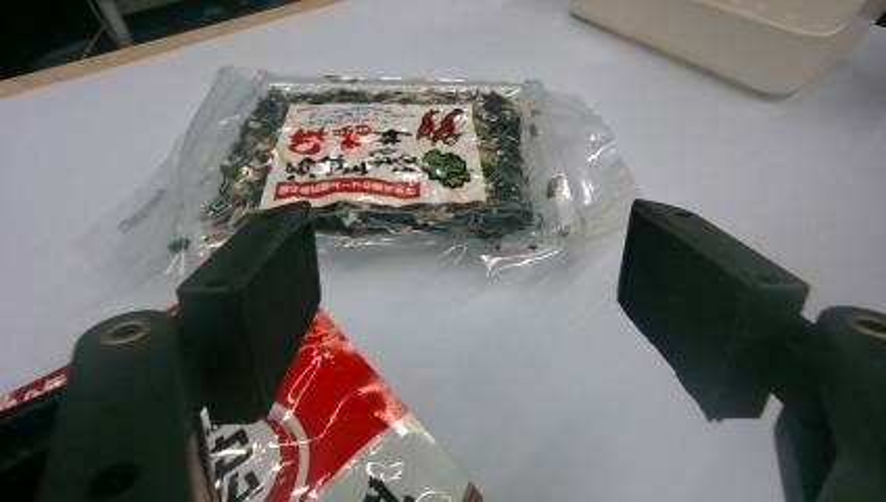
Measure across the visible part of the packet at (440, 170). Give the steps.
Actual span: about 27.2 cm
Edges: (159, 170), (625, 170)
Apparent span = 625 - 159 = 466 px
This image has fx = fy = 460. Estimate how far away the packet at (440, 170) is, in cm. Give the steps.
Distance from the camera = focal length * actual span / apparent span = 460 * 27.2 / 466 = 26.8 cm
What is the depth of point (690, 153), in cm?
29.9
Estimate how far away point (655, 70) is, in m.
0.372
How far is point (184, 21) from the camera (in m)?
1.774
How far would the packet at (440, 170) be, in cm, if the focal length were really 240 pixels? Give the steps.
Distance from the camera = focal length * actual span / apparent span = 240 * 27.2 / 466 = 14.0 cm
